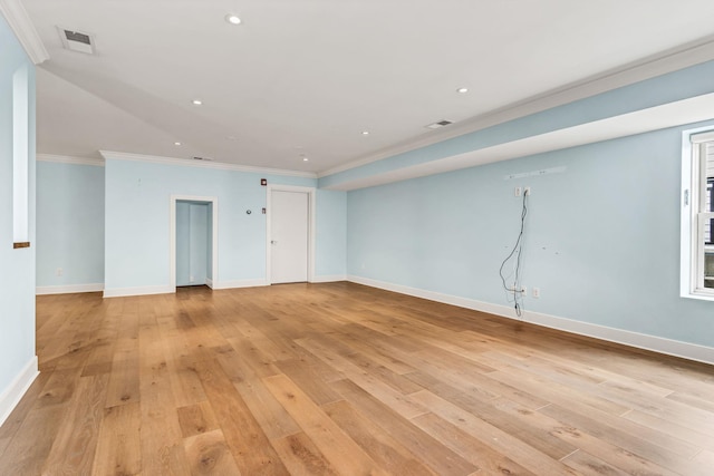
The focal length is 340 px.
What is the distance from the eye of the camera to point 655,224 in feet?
11.3

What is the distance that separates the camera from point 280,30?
2354 mm

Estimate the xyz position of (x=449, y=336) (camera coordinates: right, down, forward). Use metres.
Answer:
(1.04, 1.10, 3.88)

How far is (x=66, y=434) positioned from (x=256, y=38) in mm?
2717

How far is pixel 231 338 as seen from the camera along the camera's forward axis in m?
3.73

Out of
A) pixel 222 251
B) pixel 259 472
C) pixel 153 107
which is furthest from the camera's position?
pixel 222 251

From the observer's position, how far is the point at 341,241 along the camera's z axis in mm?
8430

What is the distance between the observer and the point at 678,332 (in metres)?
3.25

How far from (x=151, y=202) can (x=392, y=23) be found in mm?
5808

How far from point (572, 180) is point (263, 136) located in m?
4.07

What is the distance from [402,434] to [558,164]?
375cm

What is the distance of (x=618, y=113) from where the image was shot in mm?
2979

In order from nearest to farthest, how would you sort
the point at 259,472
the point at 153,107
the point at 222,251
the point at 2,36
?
the point at 259,472
the point at 2,36
the point at 153,107
the point at 222,251

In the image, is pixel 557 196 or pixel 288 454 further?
pixel 557 196

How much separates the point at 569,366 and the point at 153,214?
6745 mm

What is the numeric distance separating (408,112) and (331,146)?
1880 mm

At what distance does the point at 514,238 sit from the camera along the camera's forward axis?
4.70 meters

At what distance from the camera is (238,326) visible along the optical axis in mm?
4230

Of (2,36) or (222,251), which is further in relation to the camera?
(222,251)

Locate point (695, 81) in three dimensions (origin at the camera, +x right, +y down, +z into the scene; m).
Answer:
(2.51, -1.16, 2.55)

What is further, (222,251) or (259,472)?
(222,251)

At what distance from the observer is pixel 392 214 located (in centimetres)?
696

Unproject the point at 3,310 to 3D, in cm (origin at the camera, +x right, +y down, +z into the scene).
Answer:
(-214, 44, 209)
